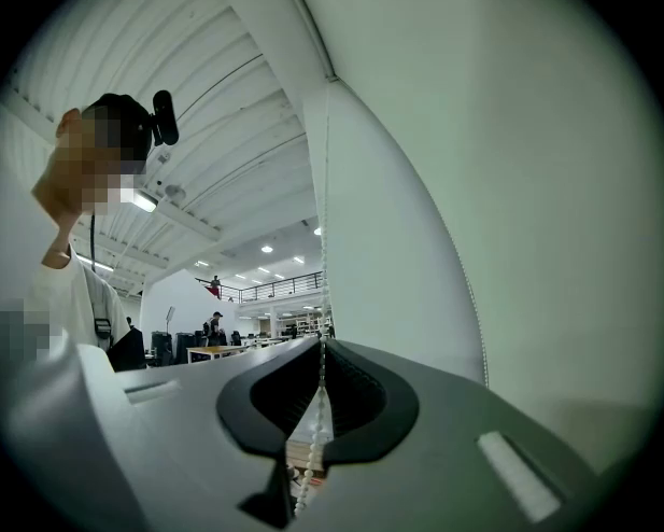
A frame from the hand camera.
Depth of the spot at pixel [243, 179] from the viewer?
Answer:
Around 1.42 m
What distance is the spot at pixel [270, 192] from the camera at?
Answer:
Around 1.65 m
Distance of the spot at pixel [243, 179] relative to the spot at pixel [271, 214]?
Answer:
Around 0.53 m
Find the distance between the spot at pixel [236, 210] and the spot at pixel [270, 192].
Answer:
Around 0.54 m
Tell me how far into the scene the spot at pixel [299, 211] sits, measured from the camera.
Answer:
Around 1.77 m
Report the point-to-point distance between the spot at pixel [249, 131] and the spot at pixel [299, 211].
Answer:
Around 0.95 m
